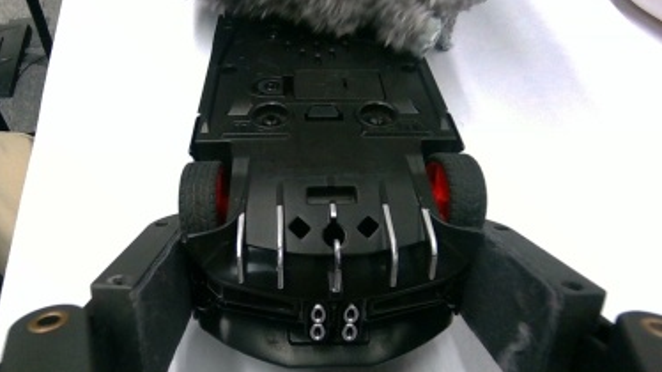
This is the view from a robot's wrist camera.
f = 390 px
- The furry cloth at (409,20) from the black toy car at (335,195), distance? No need to be exact. Use a full sentence.
- As the crow flies, the furry cloth at (409,20) to the black toy car at (335,195) is 7 cm.
- What width must the gripper clear to close on the black toy car at (335,195)? No need to be exact. Use a full sentence.
- A gripper closing on the black toy car at (335,195) needs an opening of about 6 cm.
- What distance separates the black toy car at (335,195) from the camera? No need to be exact. Use a full sentence.
- In this image, the depth of the black toy car at (335,195) is roughly 8 cm.
- What's the distance from my viewpoint to the furry cloth at (409,20)? No need to be exact. Use a full sentence.
- The depth of the furry cloth at (409,20) is 11 cm.
